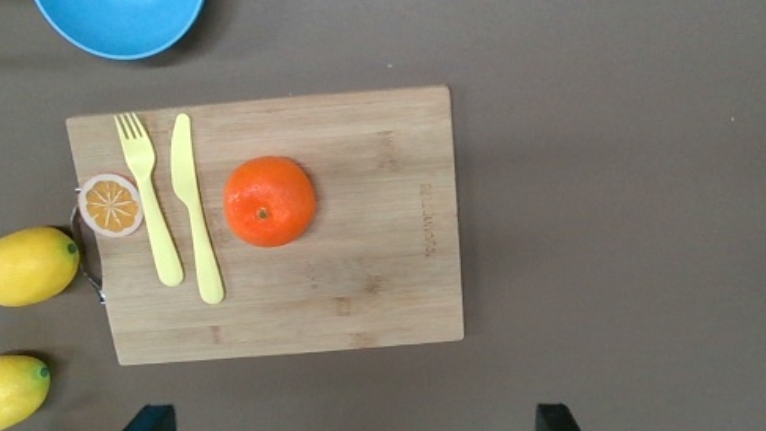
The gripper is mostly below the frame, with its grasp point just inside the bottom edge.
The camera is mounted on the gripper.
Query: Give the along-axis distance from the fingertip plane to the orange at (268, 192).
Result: Approximately 32.1 cm.
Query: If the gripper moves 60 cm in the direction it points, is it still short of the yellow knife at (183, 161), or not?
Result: no
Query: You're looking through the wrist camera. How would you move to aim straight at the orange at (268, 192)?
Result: You'd go 9.2 cm left and 3.0 cm up.
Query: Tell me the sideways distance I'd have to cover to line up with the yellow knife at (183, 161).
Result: 17.6 cm left, more or less.
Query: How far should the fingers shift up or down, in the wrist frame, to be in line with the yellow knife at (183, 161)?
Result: Just 5.3 cm up.
